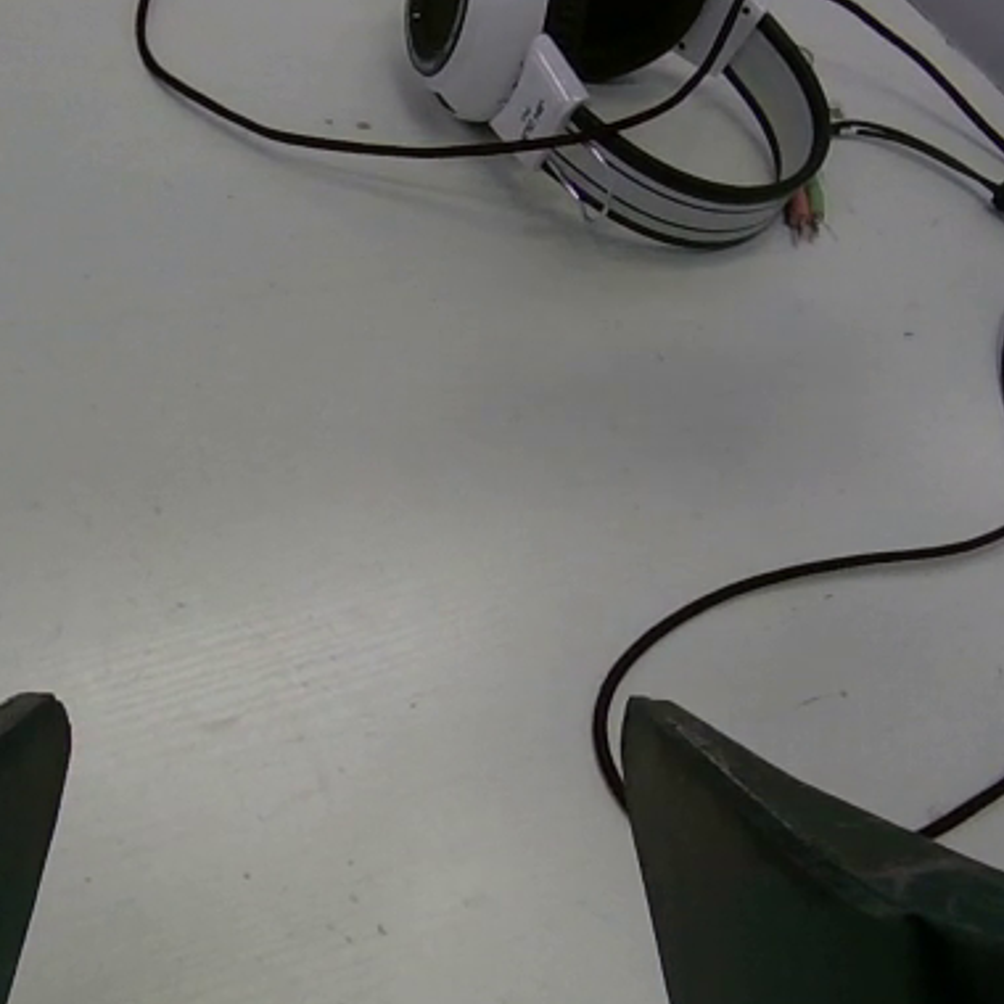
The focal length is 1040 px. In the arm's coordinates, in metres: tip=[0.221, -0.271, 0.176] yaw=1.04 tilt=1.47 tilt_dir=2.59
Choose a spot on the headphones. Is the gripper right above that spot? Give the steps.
Headphones: at (511, 38)
Where the gripper would land: (246, 989)
Gap right in the picture ≈ 0.075 m
Gap up in the picture ≈ 0.365 m
Picture right, in the arm's axes = (cos(yaw), sin(yaw)) = (cos(1.04), sin(1.04)) = (0.506, 0.862)
Picture up, in the arm's axes = (-sin(yaw), cos(yaw)) = (-0.862, 0.506)
Move = gap right × picture right + gap up × picture up = 0.075 × (0.506, 0.862) + 0.365 × (-0.862, 0.506) = (-0.277, 0.249) m
Goal = tip + move = (0.221, -0.271) + (-0.277, 0.249) = (-0.056, -0.022) m
Length of the move = √((-0.277)² + 0.249²) = 0.372 m
Lined up (within 0.02 m)? 0.372 ≥ 0.02, so no
